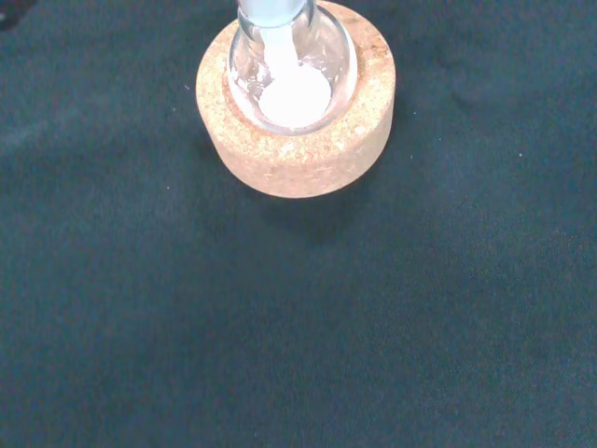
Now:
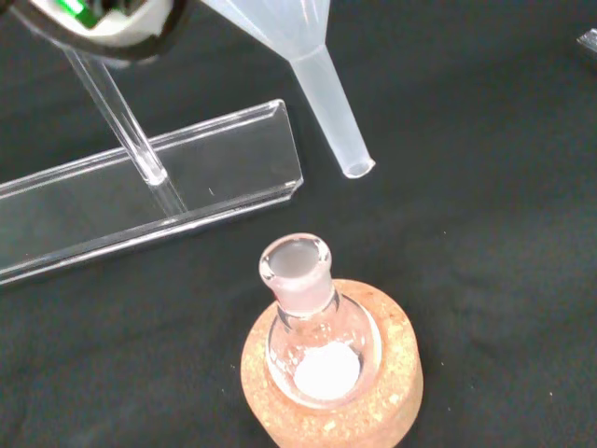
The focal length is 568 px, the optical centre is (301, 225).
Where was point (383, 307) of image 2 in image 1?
[366, 37]
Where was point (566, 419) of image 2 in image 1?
[529, 180]
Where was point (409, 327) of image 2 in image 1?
[391, 61]
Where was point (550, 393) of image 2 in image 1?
[520, 154]
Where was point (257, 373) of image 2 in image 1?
[215, 88]
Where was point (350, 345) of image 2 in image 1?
[323, 66]
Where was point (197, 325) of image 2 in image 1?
[150, 39]
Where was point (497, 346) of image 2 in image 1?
[476, 103]
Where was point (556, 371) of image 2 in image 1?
[530, 134]
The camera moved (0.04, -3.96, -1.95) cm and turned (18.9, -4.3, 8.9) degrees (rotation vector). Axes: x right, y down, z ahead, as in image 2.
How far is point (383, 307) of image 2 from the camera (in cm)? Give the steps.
Same point in image 1: (366, 37)
Lens distortion: small
Without the rotation = (366, 37) rotated by (-18.9, 4.3, -8.9) degrees = (391, 219)
Shift in y = 219 − 307 = -88 px
Pixels from centre = 219 − 225 = -6 px
Depth = (focal length × move down − pixels from centre × move ahead) / shift = (568 × (-3.96) − (-6) × (-1.95)) / (-88) = (-2249.28 − 11.7) / (-88) = -2260.98 / (-88) = 25.7 cm
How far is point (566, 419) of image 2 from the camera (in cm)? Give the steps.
Same point in image 1: (529, 180)
Lens distortion: small
Without the rotation = (529, 180) rotated by (-18.9, 4.3, -8.9) degrees = (590, 331)
Shift in y = 331 − 419 = -88 px
Pixels from centre = 331 − 225 = 106 px
Depth = (focal length × move down − pixels from centre × move ahead) / shift = (568 × (-3.96) − 106 × (-1.95)) / (-88) = (-2249.28 − (-206.7)) / (-88) = -2042.58 / (-88) = 23.2 cm
